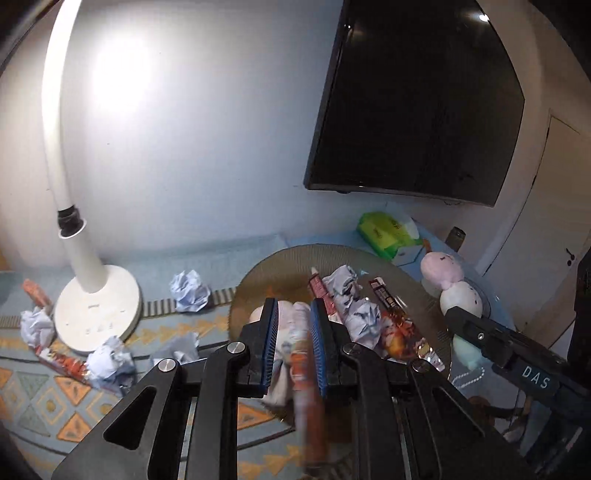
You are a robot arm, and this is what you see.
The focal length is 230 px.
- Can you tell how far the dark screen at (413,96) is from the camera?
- 23.6 cm, roughly.
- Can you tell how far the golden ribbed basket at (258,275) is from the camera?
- 27.3 cm, roughly.
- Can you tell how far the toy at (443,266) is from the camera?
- 15.8 cm, roughly.
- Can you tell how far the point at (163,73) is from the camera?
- 19.1 cm, roughly.
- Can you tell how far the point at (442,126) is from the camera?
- 29.2 cm, roughly.
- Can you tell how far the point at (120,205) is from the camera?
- 27.0 cm, roughly.
